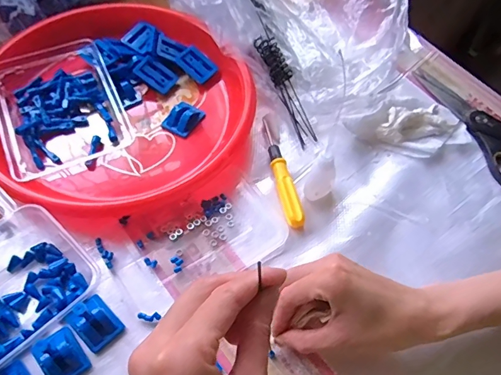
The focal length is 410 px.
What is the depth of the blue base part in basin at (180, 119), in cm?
46.5
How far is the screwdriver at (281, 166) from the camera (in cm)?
43.9
